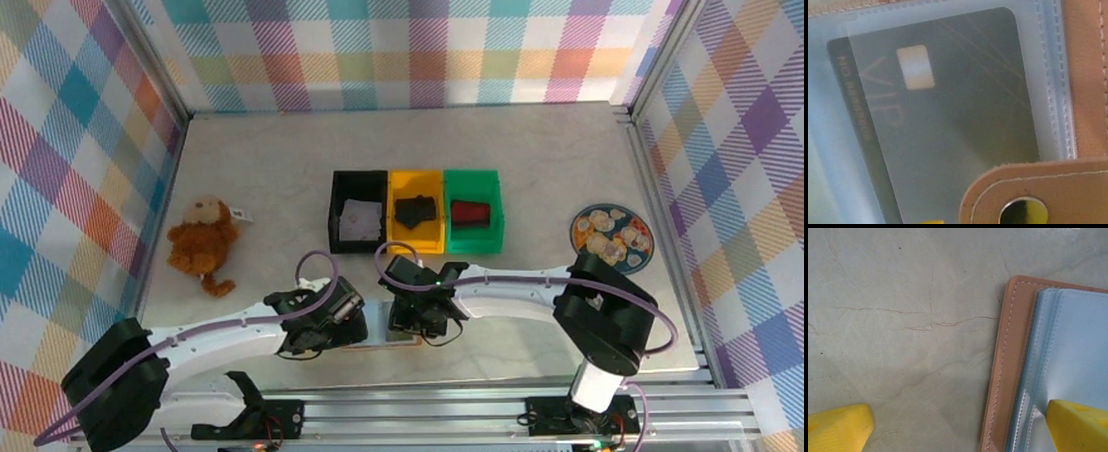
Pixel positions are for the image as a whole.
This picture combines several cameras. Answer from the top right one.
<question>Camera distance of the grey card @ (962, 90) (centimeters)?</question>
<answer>8.9 centimeters</answer>
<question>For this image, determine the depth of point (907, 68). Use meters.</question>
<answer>0.093 meters</answer>
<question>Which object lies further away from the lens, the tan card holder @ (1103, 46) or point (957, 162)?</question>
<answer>point (957, 162)</answer>
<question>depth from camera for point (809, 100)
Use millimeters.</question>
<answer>110 millimeters</answer>
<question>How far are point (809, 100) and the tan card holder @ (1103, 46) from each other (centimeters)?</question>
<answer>8.6 centimeters</answer>
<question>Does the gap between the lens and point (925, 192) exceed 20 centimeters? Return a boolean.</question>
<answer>false</answer>
